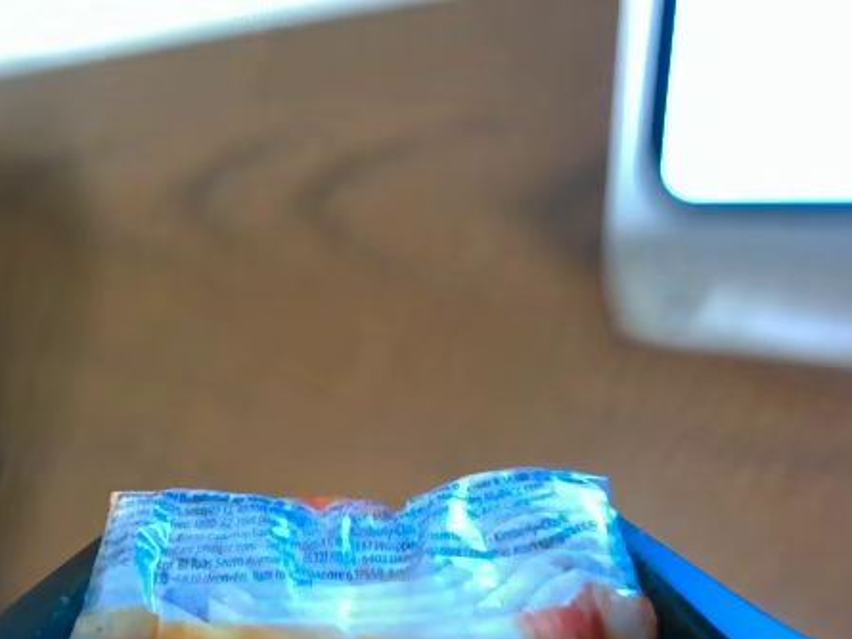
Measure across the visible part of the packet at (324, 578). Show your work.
Real size ~ 6.2 cm
Edge pixels: (92, 578), (634, 578)
Size in pixels = 634 - 92 = 542 px
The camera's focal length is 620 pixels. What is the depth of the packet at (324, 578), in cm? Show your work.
Distance from the camera = focal length * real size / size in pixels = 620 * 6.2 / 542 = 7.1 cm
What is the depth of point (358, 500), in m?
0.253
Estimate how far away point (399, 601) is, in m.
0.066
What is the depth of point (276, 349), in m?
0.288
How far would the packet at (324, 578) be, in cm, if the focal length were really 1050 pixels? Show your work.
Distance from the camera = focal length * real size / size in pixels = 1050 * 6.2 / 542 = 12.0 cm
